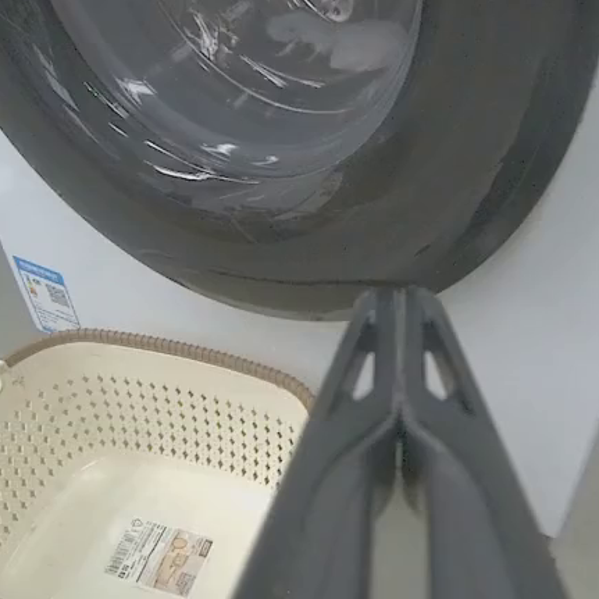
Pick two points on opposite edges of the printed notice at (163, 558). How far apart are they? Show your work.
True size: about 8.2 cm
Endpoints: (116, 544), (200, 570)
Apparent size = sqrt((200 - 116)^2 + (570 - 544)^2) = 88 px
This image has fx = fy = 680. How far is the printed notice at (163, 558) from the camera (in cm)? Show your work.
Distance from the camera = focal length * true size / apparent size = 680 * 8.2 / 88 = 63.4 cm
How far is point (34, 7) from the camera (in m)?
0.488
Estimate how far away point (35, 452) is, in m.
0.628
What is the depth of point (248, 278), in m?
0.502
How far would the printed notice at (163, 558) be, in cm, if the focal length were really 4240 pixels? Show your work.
Distance from the camera = focal length * true size / apparent size = 4240 * 8.2 / 88 = 395.1 cm
